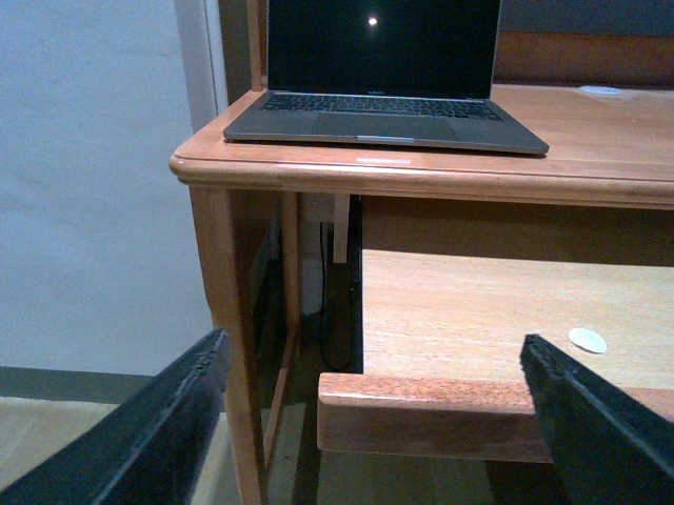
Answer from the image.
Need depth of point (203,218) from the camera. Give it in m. 0.394m
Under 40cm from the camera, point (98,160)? Nope
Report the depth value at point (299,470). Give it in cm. 89.8cm
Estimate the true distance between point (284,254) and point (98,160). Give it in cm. 42.1cm
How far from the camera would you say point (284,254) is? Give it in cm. 96.3cm
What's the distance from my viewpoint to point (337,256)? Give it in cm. 41.7cm
